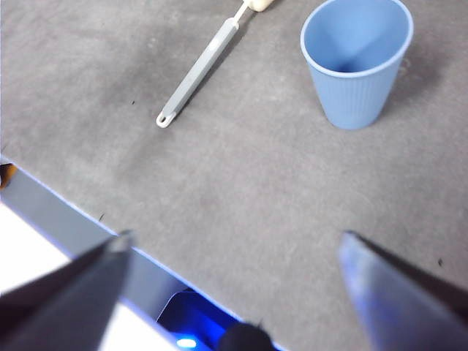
### If this photo were printed on thin paper and viewed from the printed side, on which side would the blue ribbed cup be: left or right?
right

### To decrease the gap between the blue ribbed cup and the grey handle by moving only the blue ribbed cup, do I sweep it left or right in the image?
left

